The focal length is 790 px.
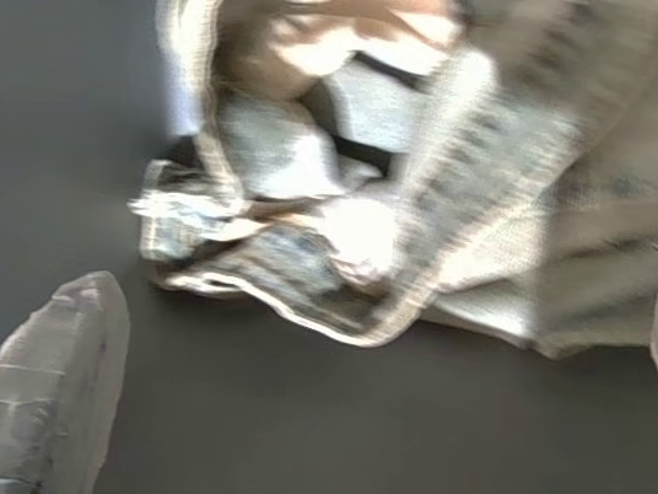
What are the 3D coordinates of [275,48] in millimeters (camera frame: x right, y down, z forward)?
(-22, -82, 338)

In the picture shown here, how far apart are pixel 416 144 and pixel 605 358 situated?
12.5 centimetres

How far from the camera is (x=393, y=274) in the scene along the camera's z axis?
13.41 inches

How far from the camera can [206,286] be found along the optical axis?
372mm

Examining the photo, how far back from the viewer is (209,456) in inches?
11.14

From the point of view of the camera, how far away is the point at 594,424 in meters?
0.304

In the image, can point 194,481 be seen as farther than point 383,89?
No

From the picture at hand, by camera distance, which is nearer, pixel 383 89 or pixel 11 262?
pixel 11 262

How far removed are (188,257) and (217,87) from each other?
10.8cm

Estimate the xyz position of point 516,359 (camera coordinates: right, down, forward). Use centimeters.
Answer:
(8.3, 5.0, 34.6)

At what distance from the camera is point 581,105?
0.998ft

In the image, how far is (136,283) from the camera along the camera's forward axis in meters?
0.372

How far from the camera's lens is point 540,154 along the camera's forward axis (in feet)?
1.024

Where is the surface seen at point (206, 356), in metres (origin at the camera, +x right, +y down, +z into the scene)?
(-0.053, 0.048, 0.340)

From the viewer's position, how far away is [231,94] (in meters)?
0.296

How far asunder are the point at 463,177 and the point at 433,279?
0.140ft

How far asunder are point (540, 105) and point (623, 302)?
0.091m

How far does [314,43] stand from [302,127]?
0.147 ft

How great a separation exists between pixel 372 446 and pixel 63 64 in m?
0.186

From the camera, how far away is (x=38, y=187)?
296mm

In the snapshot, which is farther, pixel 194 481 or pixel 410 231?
pixel 410 231
